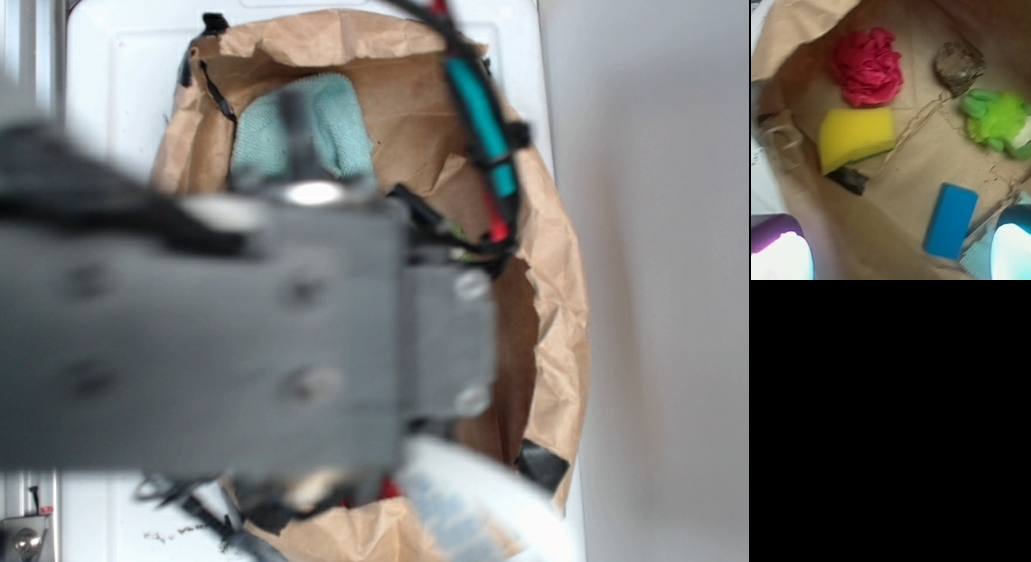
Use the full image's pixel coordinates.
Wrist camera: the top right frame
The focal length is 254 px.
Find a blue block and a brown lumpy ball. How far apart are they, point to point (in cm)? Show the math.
Blue block: at (950, 220), depth ≈ 21.1 cm
Brown lumpy ball: at (959, 66), depth ≈ 18.3 cm
Difference across the image ≈ 12.0 cm
Depth difference = 21.1 − 18.3 = 2.8 cm
Straight-line distance = √(difference across the image² + depth difference²) = √(12.0² + 2.8²) = 12.3 cm
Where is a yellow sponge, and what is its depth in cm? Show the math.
Pixel: (856, 136)
Opposite edges: (817, 143), (894, 133)
Size in pixels = √((894 − 817)² + (143 − 133)²) = 78 px
Actual size ≈ 5.8 cm
Distance from the camera = focal length × actual size / size in pixels = 254 × 5.8 / 78 = 18.9 cm
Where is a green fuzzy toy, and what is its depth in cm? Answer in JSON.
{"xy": [1003, 122], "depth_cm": 18.5}
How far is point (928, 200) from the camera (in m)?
0.218
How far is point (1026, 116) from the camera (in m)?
0.185
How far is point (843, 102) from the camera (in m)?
0.210
